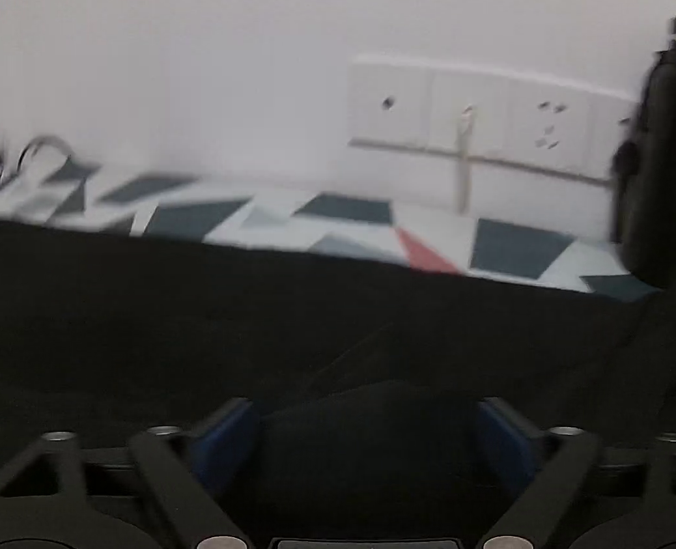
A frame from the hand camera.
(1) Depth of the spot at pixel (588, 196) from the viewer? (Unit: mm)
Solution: Roughly 458 mm.
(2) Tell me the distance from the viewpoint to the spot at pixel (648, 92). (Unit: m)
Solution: Roughly 0.35 m.
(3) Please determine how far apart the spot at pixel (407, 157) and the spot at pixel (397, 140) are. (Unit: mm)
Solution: Roughly 22 mm.
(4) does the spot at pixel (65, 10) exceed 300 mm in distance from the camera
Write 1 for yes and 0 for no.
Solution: 1
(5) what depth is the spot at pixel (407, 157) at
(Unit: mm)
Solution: Roughly 512 mm.
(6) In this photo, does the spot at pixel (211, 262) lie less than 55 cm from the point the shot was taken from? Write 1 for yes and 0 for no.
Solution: 1
